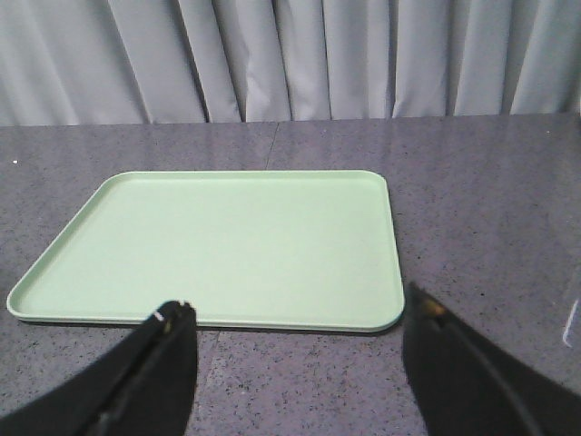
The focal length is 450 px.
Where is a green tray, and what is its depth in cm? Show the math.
Position in the image: (263, 249)
Edges: (45, 251), (396, 251)
Size in pixels = 396 - 45 = 351 px
Real size ≈ 37.8 cm
Distance from the camera = focal length · real size / size in pixels = 450 · 37.8 / 351 = 48.5 cm
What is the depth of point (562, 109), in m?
0.73
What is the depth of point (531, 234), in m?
0.48
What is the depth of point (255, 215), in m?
0.53
